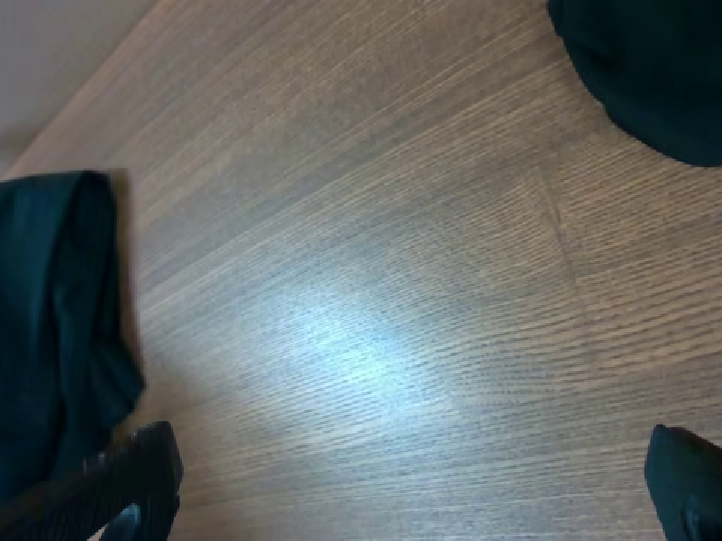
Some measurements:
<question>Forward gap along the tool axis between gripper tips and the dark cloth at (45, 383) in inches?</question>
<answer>9.2 inches</answer>
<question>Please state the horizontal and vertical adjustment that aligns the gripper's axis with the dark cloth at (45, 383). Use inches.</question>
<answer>11.7 inches left / 6.6 inches down</answer>
